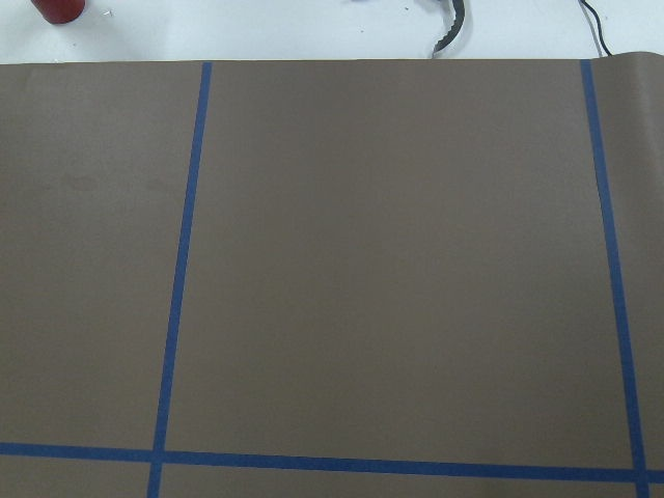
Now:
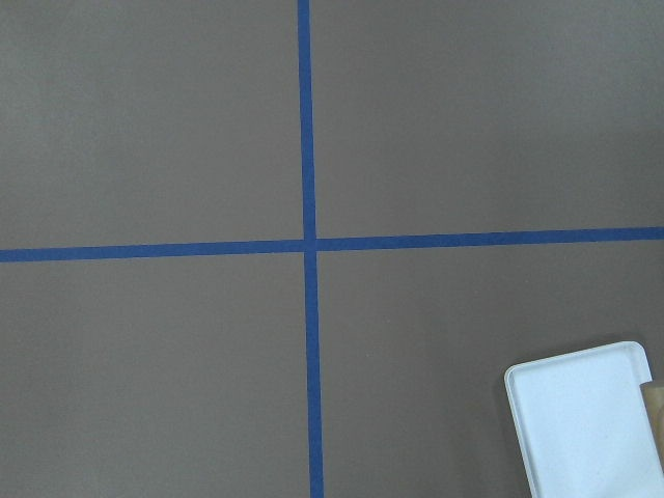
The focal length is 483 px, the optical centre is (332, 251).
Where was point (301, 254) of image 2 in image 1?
[147, 465]
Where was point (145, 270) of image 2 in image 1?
[9, 468]
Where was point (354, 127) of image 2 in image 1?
[212, 345]
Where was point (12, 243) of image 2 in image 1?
out of view
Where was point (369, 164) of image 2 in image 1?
[221, 381]
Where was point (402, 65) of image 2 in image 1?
[262, 291]
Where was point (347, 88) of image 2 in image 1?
[211, 309]
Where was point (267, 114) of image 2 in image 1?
[139, 328]
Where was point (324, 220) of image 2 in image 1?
[173, 433]
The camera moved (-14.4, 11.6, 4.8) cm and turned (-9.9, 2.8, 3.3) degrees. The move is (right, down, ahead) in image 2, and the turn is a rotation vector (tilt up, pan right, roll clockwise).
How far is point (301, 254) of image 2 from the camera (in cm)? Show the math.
Match in image 1: (147, 465)
Lens distortion: small
Without the rotation = (147, 465) rotated by (9.9, -2.8, -3.3) degrees = (141, 385)
Disparity in x = 141 - 301 = -160 px
Pixels from centre = 141 - 332 = -191 px
Depth = (focal length * move right - pixels from centre * move ahead) / disparity = (483 * (-14.4) - (-191) * 4.8) / (-160) = (-6955.2 - (-916.8)) / (-160) = -6038.4 / (-160) = 37.7 cm
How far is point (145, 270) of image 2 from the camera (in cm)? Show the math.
Match in image 1: (9, 468)
Lens distortion: small
Without the rotation = (9, 468) rotated by (9.9, -2.8, -3.3) degrees = (6, 397)
Disparity in x = 6 - 145 = -139 px
Pixels from centre = 6 - 332 = -326 px
Depth = (focal length * move right - pixels from centre * move ahead) / disparity = (483 * (-14.4) - (-326) * 4.8) / (-139) = (-6955.2 - (-1564.8)) / (-139) = -5390.4 / (-139) = 38.8 cm
